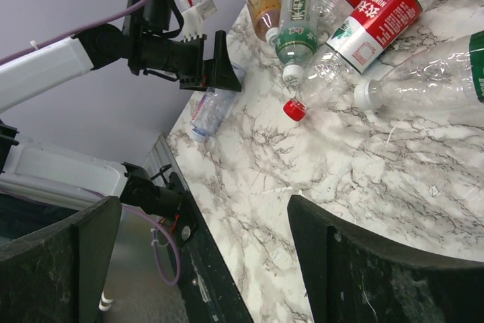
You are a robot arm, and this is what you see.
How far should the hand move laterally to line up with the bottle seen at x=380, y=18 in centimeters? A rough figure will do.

right 20 cm

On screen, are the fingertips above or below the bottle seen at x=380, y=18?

below

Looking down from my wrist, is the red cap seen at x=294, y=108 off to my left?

no

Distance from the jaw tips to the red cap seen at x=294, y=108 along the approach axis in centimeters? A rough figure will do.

24 cm

